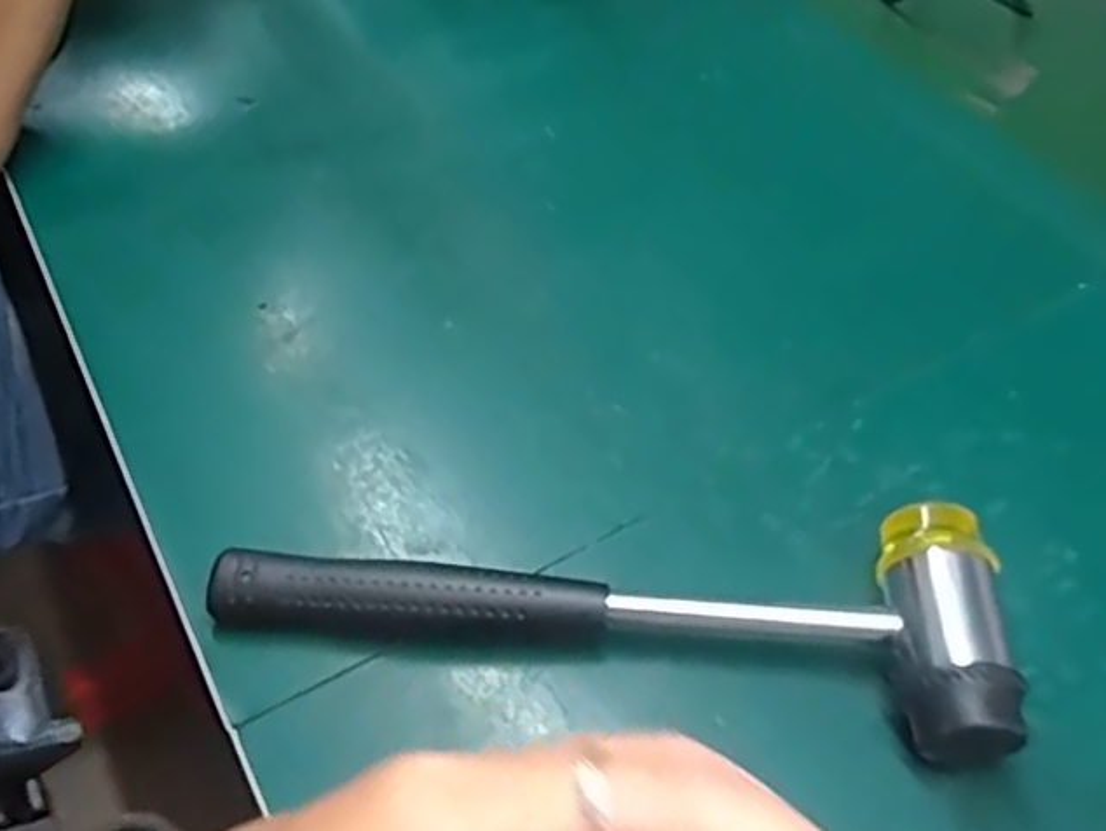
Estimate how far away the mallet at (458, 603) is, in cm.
33.7
